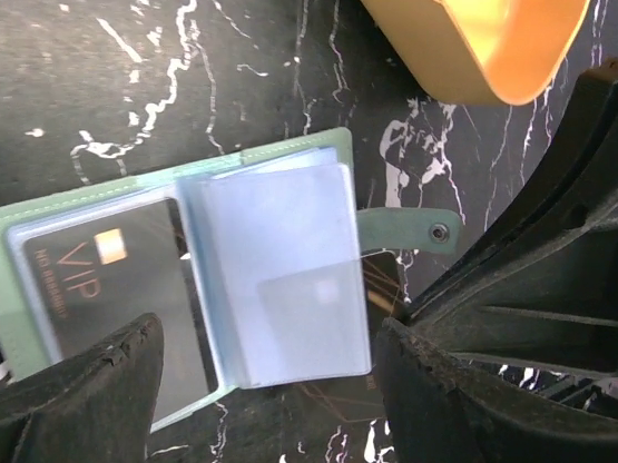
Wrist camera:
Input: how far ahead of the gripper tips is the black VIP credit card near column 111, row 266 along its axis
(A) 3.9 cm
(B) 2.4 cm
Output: (B) 2.4 cm
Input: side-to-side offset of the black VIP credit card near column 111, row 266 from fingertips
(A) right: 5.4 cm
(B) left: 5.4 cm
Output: (B) left: 5.4 cm
